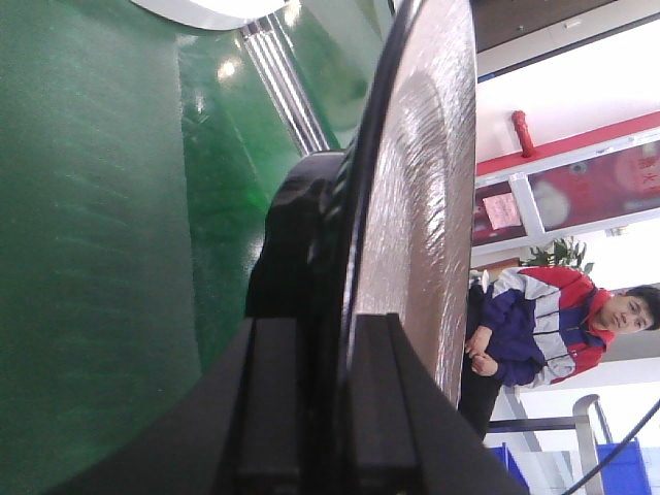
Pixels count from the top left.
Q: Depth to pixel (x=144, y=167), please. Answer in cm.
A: 36.9 centimetres
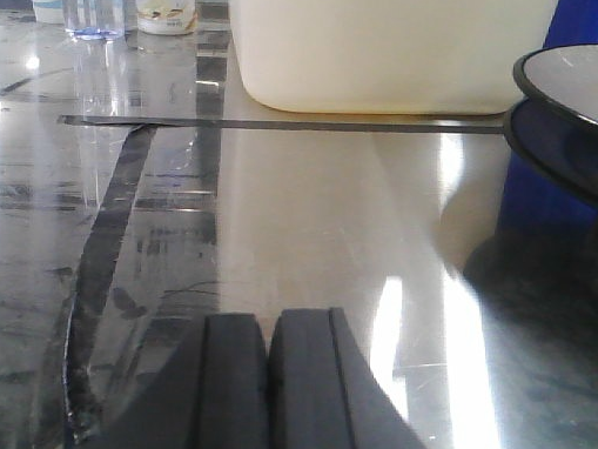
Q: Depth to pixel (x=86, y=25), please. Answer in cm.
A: 55.0 centimetres
